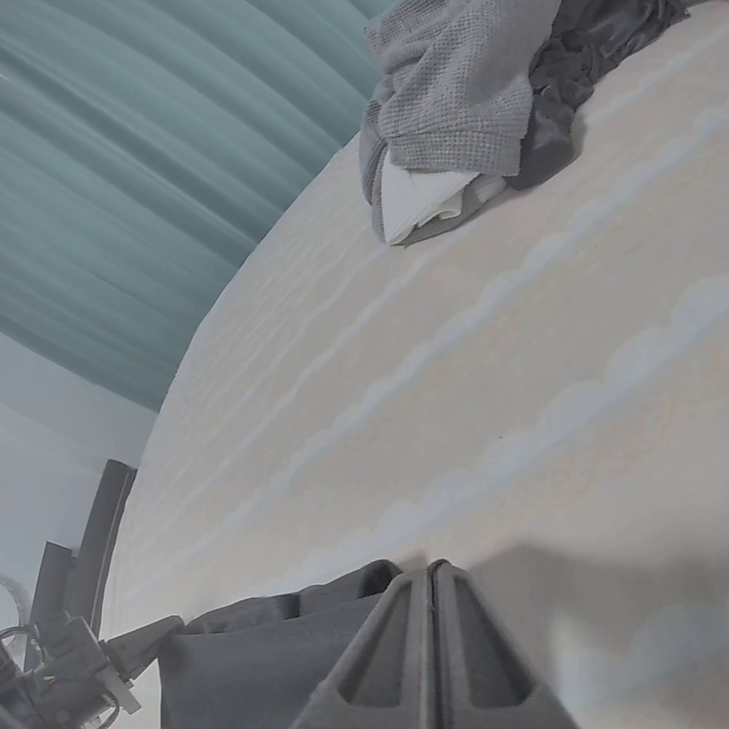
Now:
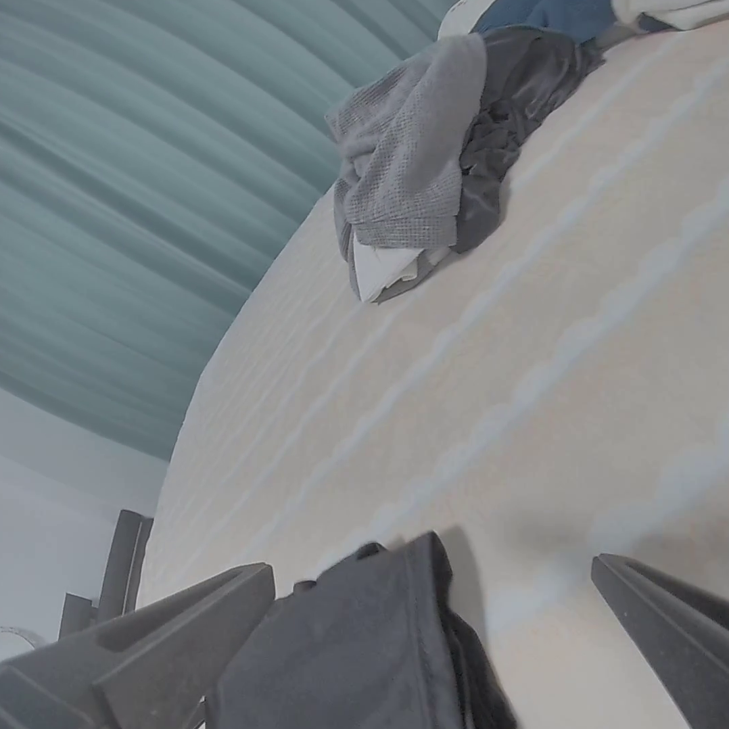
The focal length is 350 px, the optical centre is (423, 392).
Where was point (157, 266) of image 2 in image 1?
[163, 211]
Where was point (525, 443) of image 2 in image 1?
[628, 441]
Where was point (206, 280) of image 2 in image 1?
[213, 230]
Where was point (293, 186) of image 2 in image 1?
[314, 139]
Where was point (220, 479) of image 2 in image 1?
[203, 439]
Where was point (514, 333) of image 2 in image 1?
[605, 286]
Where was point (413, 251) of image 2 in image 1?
[463, 177]
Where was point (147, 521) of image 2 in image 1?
[132, 473]
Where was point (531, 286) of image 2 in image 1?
[628, 229]
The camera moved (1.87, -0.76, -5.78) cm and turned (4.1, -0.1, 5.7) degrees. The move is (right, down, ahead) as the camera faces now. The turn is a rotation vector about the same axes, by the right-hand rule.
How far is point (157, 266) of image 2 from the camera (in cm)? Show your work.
In image 1: (163, 211)
Lens distortion: too large to triangulate
Depth by eye ≈ 134.4 cm
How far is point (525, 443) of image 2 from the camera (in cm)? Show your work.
In image 1: (628, 441)
Lens distortion: too large to triangulate
Depth by eye ≈ 15.4 cm
